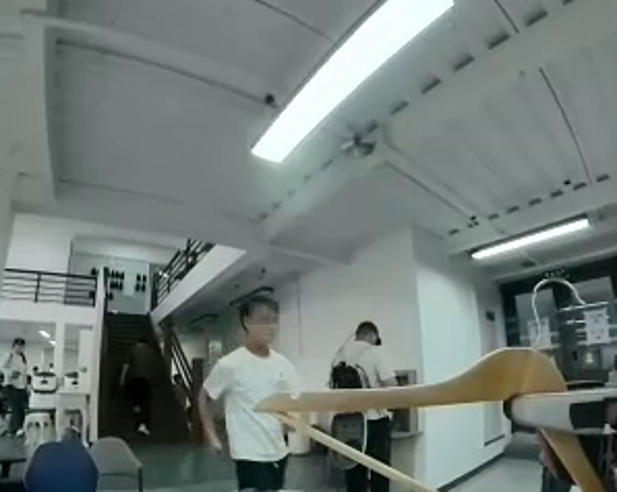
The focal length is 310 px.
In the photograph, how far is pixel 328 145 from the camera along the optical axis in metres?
2.35

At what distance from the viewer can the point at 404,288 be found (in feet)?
10.58

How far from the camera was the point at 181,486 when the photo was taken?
76.50 inches

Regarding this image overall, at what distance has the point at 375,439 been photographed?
216.6 centimetres

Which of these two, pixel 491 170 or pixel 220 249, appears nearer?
pixel 491 170

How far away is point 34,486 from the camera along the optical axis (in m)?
0.93

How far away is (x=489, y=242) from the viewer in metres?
3.23

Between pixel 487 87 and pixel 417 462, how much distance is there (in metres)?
2.97

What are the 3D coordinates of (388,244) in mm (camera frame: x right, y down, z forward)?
(871, -27, 3521)

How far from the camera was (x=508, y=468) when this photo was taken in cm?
306.5

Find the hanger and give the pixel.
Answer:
[454, 387]

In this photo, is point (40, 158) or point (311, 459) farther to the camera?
point (311, 459)

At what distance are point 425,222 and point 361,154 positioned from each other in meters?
1.86

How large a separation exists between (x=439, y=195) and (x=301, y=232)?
145.8cm

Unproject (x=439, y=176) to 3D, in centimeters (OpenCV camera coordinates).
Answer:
(111.1, -61.5, 272.5)

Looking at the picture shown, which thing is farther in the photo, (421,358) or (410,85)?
(421,358)

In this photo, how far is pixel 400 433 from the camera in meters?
2.51

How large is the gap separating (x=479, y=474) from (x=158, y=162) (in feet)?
15.42
